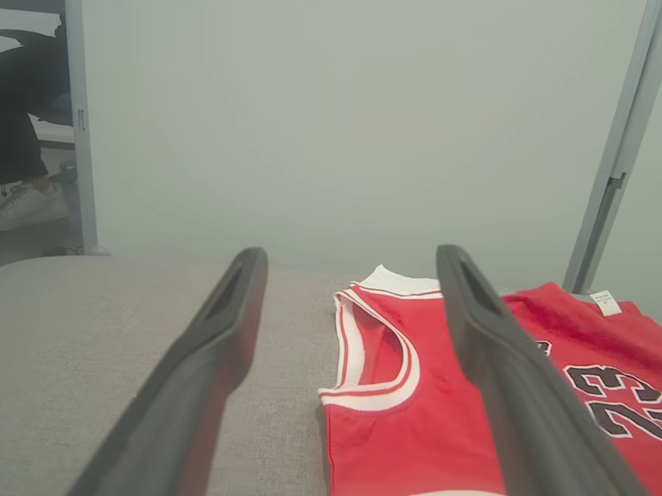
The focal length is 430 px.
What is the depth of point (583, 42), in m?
0.74
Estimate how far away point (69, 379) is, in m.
0.31
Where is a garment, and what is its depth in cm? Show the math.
Pixel: (16, 80)
Opposite edges: (10, 50), (46, 173)
Apparent span = sqrt((46 - 10)**2 + (173 - 50)**2) = 128 px
Physical span ~ 43.4 cm
Distance = focal length * physical span / apparent span = 430 * 43.4 / 128 = 145.8 cm
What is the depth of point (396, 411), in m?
0.30
